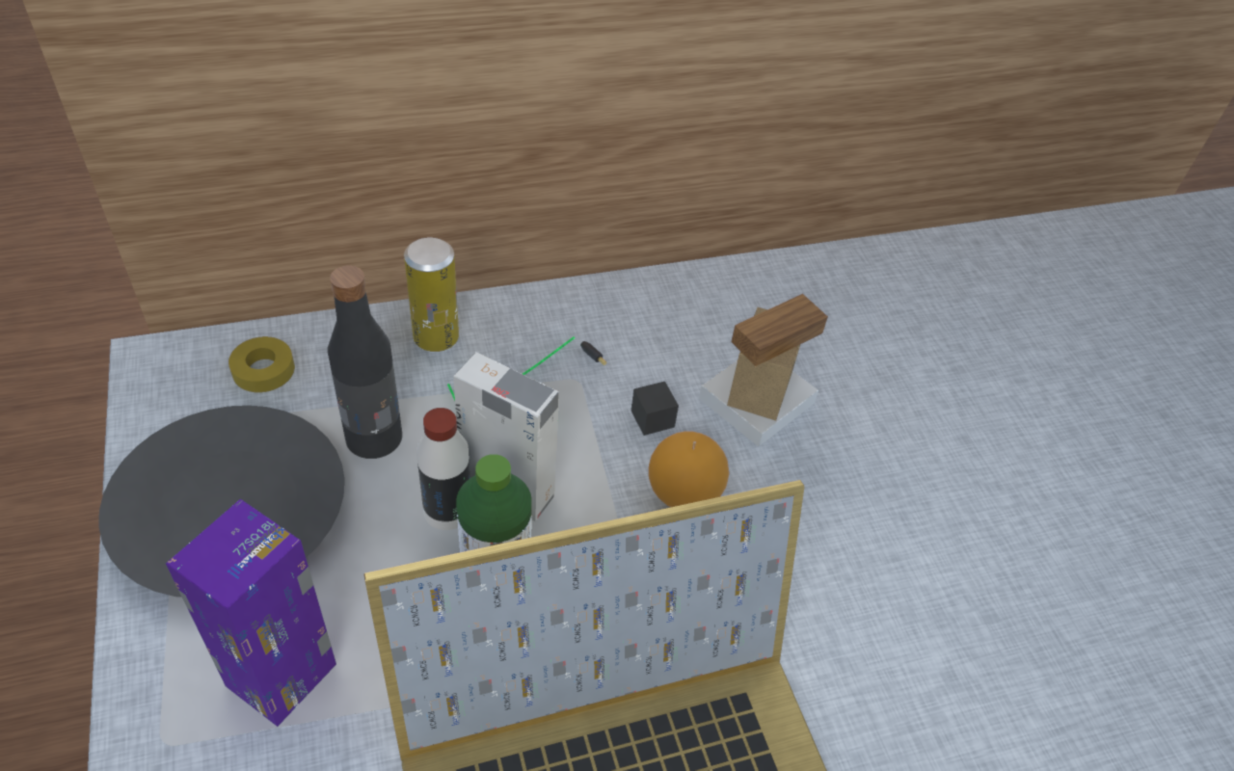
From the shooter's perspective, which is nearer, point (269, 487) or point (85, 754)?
point (269, 487)

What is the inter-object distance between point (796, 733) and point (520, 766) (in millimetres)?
242

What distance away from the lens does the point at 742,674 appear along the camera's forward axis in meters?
0.928

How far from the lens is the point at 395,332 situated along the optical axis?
1.195m

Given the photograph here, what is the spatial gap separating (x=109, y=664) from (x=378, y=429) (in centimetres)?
31.9

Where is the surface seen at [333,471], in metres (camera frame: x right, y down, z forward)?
(-0.288, 0.088, 1.036)

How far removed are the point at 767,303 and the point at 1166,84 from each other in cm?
85.1

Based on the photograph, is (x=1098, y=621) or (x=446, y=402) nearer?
(x=1098, y=621)

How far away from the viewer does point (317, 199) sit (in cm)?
134.3

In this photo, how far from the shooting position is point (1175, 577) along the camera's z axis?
1.047 metres

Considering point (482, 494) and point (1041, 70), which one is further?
point (1041, 70)

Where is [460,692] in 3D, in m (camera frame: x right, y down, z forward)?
(-0.127, 0.250, 0.830)

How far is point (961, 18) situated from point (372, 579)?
1142mm

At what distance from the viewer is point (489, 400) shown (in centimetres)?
93.1

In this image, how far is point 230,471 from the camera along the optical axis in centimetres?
104.2

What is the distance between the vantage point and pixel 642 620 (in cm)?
84.9

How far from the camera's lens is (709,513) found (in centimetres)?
80.2
